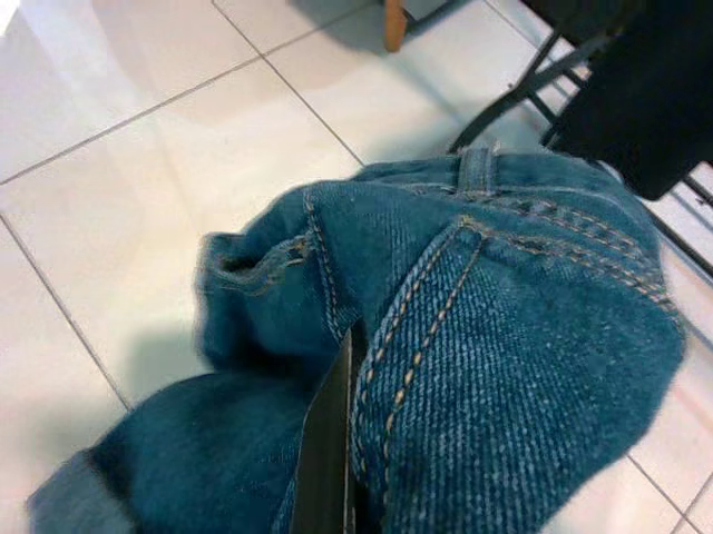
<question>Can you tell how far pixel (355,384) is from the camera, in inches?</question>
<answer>About 3 inches.</answer>
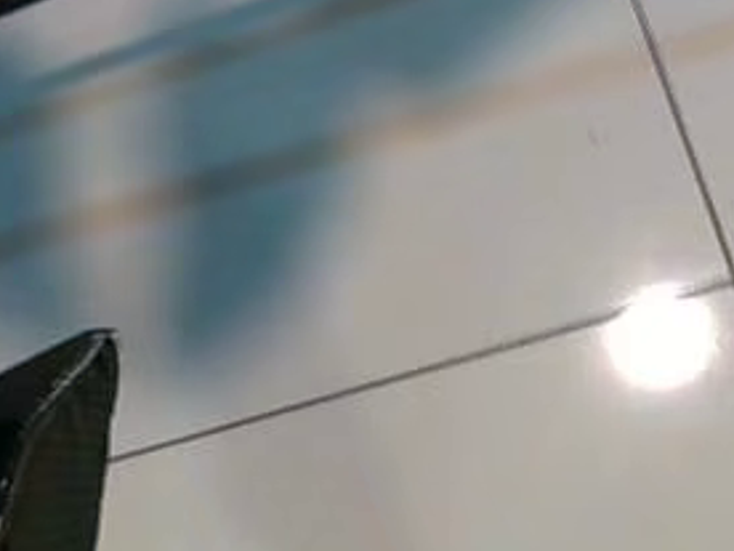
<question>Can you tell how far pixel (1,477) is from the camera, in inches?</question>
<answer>About 3 inches.</answer>
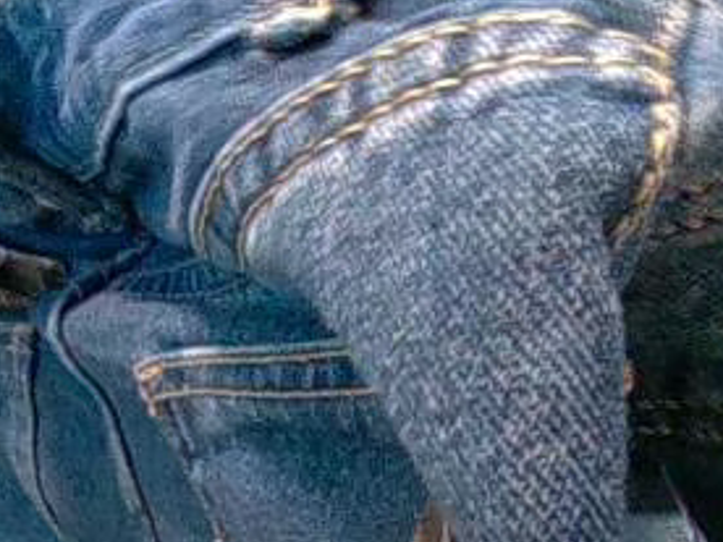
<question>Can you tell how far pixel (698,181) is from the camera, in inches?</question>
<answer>About 4 inches.</answer>
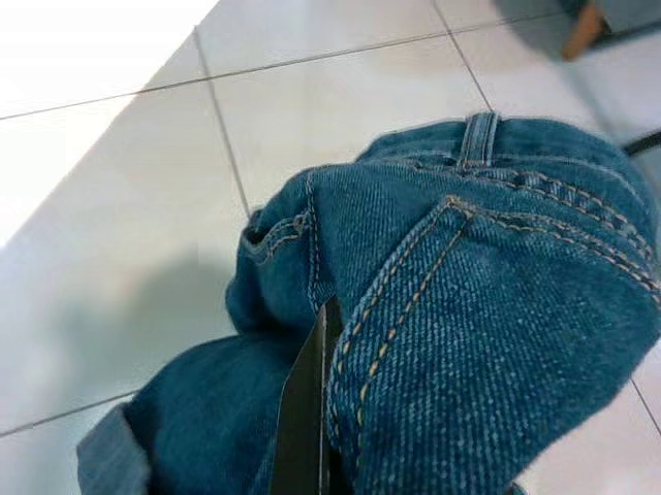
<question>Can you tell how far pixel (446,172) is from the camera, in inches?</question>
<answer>About 5 inches.</answer>
